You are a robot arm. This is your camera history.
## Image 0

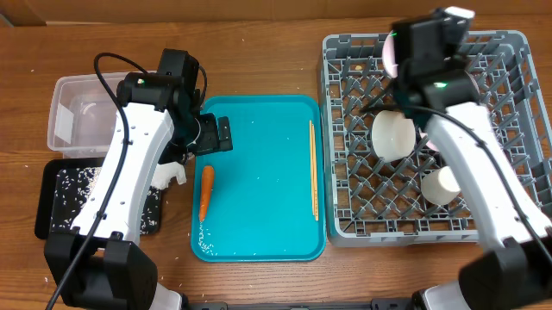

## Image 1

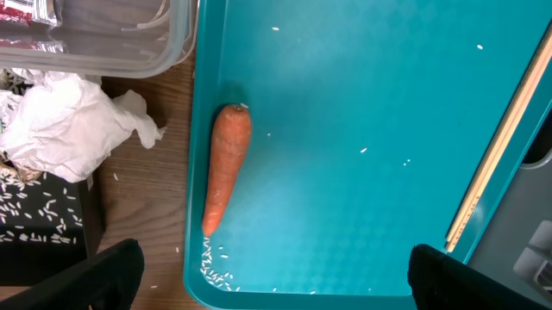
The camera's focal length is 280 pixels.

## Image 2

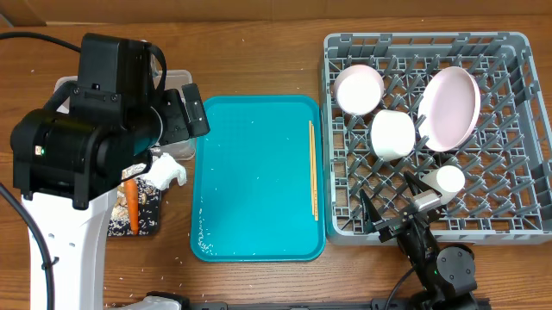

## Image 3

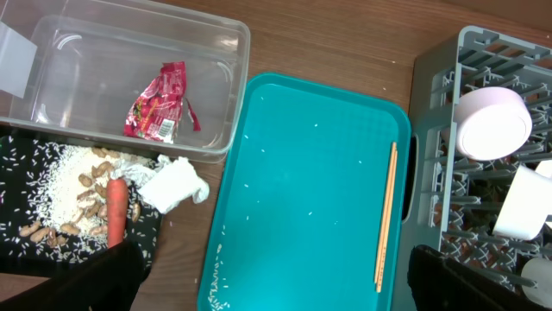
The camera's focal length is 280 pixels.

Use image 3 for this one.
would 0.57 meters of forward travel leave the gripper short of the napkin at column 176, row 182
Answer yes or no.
no
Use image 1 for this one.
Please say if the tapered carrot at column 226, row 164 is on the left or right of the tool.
left
